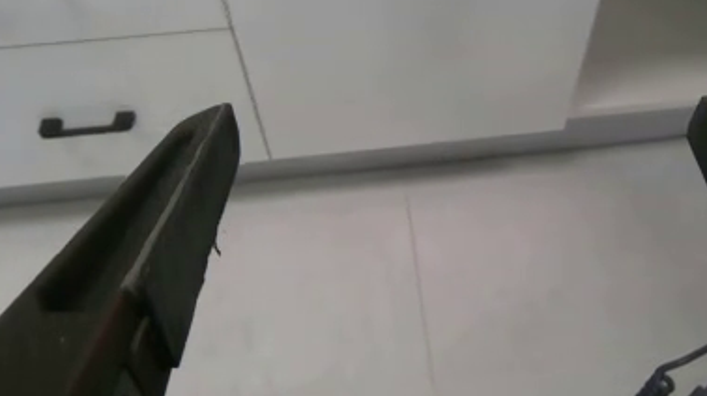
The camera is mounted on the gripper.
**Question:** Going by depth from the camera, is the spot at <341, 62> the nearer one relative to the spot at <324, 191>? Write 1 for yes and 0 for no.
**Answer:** 1

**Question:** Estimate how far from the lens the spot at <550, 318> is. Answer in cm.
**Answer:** 77.1 centimeters.

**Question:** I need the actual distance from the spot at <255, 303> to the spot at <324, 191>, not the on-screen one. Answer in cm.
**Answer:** 18.9 centimeters.

